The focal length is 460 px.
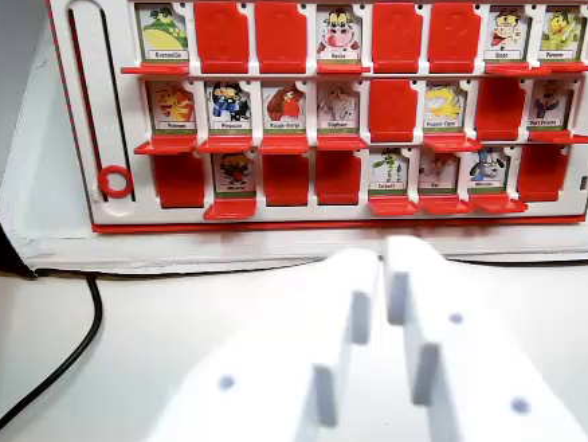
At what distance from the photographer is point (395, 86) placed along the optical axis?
0.842 feet

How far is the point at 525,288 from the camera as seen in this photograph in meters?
0.29

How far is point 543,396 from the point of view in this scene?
0.195 feet

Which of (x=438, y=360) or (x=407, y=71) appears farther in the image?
(x=407, y=71)

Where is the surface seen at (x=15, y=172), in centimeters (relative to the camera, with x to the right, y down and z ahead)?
(-17.8, -3.1, 31.4)

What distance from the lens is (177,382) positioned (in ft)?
0.90

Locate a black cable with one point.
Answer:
(32, 398)

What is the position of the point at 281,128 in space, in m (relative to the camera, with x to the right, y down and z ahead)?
(-0.007, -0.055, 0.272)

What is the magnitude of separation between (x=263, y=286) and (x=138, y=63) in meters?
0.15

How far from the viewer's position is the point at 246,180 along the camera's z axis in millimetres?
284

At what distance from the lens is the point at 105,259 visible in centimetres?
29.5

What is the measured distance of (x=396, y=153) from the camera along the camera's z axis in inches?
11.03

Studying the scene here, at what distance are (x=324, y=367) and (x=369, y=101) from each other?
0.22m

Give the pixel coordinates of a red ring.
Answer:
(113,182)

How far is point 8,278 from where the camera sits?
0.30m

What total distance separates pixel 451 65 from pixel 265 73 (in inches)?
4.09

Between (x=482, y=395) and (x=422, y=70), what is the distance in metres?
0.23

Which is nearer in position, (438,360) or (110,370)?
(438,360)
